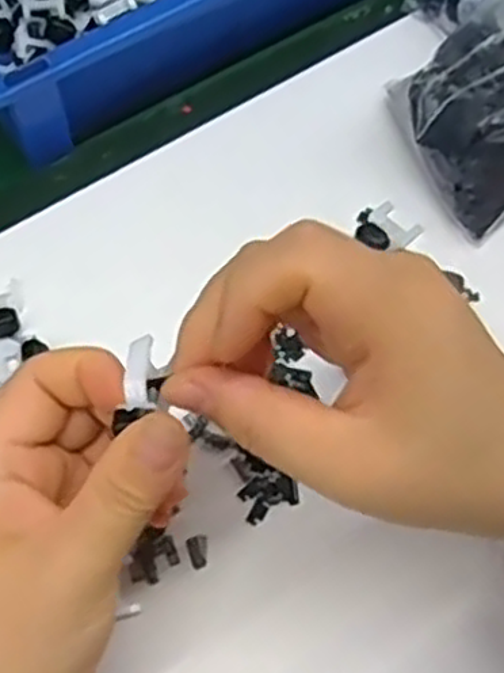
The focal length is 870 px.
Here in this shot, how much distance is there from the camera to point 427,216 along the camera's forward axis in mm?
412

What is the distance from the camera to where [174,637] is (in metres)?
0.323

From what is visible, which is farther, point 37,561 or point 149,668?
point 149,668

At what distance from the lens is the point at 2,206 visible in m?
0.412

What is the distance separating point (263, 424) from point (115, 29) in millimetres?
285

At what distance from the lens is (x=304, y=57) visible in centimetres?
45.6

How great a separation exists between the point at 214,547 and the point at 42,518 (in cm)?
10.3

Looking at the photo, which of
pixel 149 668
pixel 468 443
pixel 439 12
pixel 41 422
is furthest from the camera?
pixel 439 12

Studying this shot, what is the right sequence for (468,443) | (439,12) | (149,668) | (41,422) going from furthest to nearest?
(439,12) > (149,668) > (41,422) > (468,443)

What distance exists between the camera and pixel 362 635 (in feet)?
1.082

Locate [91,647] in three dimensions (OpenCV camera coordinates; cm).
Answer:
(-4.7, 9.0, 25.0)

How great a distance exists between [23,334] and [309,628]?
170 millimetres

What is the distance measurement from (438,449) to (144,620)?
0.489 ft

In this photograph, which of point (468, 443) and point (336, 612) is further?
point (336, 612)

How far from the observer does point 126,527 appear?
240mm

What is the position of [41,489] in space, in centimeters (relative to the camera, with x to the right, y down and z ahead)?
(-6.4, 4.6, 25.8)

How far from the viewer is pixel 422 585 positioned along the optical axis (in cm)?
33.2

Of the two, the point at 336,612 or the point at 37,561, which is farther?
the point at 336,612

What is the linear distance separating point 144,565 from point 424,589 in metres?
0.105

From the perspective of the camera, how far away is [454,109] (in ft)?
1.313

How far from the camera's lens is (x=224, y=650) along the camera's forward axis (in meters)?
0.324

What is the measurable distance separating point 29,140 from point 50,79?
0.114ft

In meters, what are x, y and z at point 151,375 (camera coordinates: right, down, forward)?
(-0.030, 0.011, 0.255)
